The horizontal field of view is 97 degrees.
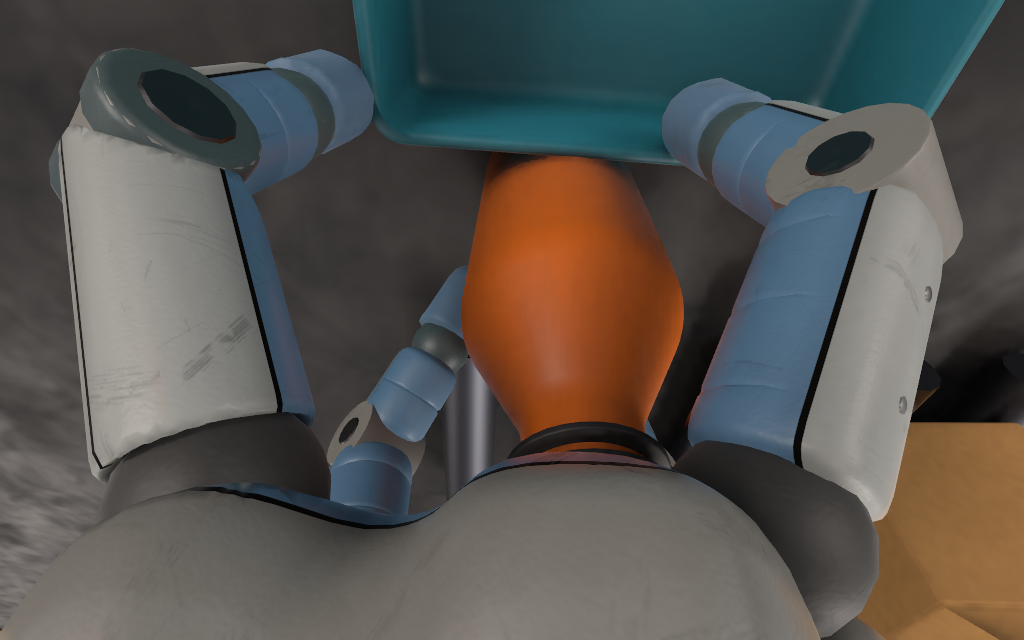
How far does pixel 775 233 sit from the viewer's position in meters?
0.067

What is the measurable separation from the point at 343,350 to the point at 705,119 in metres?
0.213

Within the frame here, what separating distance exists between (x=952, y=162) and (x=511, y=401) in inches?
8.03

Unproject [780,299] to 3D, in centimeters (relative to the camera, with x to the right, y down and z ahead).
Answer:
(3.5, -0.3, 5.9)

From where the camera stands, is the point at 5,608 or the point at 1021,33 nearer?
the point at 1021,33

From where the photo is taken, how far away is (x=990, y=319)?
0.223 metres

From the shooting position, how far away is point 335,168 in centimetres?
18.6

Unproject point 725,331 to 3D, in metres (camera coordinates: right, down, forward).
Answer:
(0.031, 0.002, 0.066)

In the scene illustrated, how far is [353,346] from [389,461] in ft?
0.457

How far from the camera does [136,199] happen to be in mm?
55

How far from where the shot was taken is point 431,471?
1.085 ft

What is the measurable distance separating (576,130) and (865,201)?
9.1 centimetres

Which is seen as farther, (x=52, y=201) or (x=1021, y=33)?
(x=52, y=201)

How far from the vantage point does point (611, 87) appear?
6.25 inches

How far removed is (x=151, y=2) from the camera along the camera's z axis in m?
0.151

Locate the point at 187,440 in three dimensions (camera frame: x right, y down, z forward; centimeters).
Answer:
(-3.4, 1.2, 4.7)

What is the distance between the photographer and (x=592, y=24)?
0.483ft

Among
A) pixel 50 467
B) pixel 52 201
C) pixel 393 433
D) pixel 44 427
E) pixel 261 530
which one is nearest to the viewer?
pixel 261 530

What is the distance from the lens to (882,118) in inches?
2.62

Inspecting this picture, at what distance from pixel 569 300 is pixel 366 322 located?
17.3 cm

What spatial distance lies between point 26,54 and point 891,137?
0.257m

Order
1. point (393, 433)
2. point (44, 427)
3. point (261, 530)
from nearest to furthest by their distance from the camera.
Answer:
point (261, 530) < point (393, 433) < point (44, 427)

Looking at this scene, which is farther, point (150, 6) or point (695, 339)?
point (695, 339)
